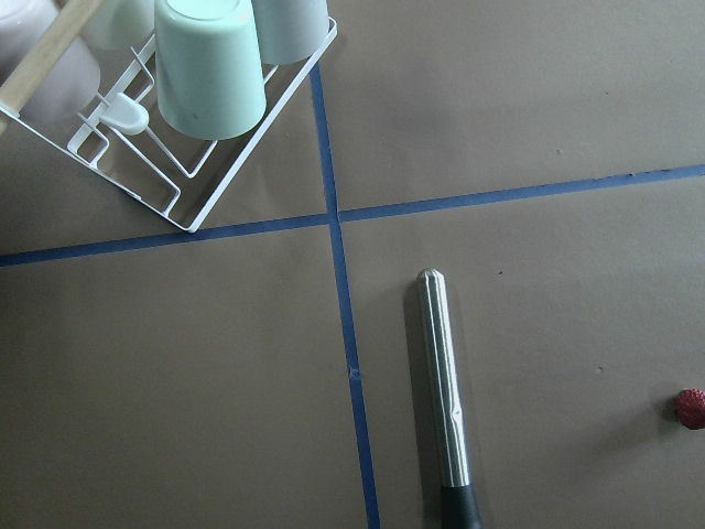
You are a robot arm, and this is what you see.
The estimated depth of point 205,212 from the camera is 43.7 centimeters.
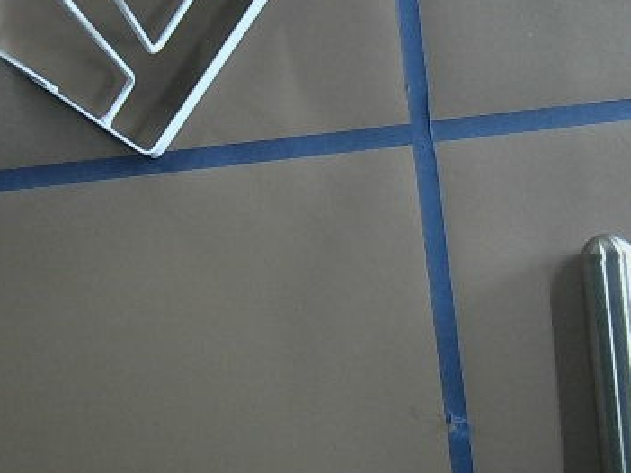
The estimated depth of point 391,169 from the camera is 38.1 centimeters.
